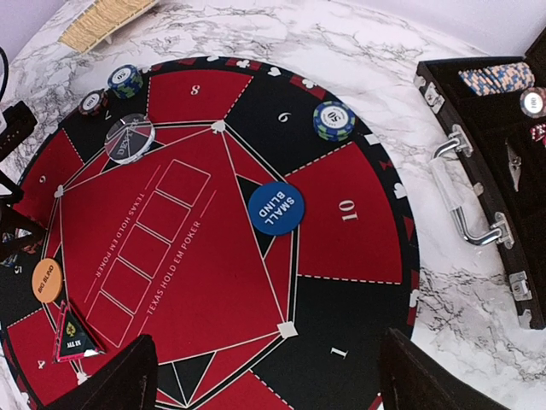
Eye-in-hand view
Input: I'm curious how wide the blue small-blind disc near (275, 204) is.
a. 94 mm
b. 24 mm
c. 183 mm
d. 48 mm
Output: d. 48 mm
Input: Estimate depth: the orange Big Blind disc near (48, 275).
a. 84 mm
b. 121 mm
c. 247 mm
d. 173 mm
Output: c. 247 mm
